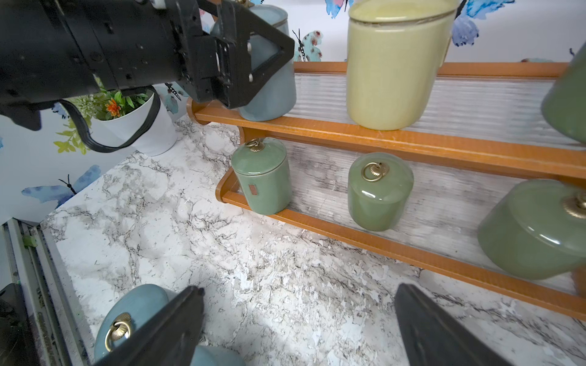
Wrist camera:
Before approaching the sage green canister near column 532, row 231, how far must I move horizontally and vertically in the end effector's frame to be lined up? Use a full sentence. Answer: The alignment correction needed for the sage green canister near column 532, row 231 in the gripper's frame is 8.5 inches right and 1.3 inches down.
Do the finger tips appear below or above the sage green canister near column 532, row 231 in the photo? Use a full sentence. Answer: The finger tips appear below the sage green canister near column 532, row 231 in the photo.
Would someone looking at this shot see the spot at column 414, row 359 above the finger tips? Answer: No.
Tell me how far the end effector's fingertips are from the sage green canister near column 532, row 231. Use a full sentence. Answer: The sage green canister near column 532, row 231 sits 9.3 inches from the gripper's fingertips.
